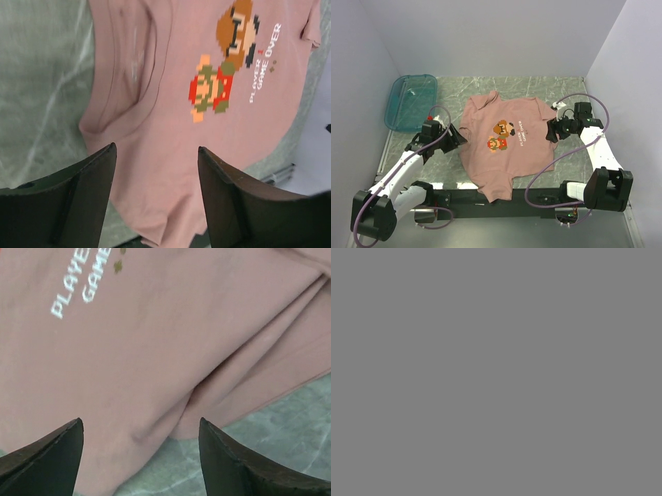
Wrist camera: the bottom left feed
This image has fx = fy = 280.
How far does the arm still need to advance before the fingertips are even with the shirt located at <130, 330>?
The gripper's remaining advance to be level with the shirt located at <130, 330> is 12.1 cm.

lateral delta fingertips to the shirt located at <130, 330>
The left-right offset of the shirt located at <130, 330> with respect to the end effector is 1.3 cm to the left.

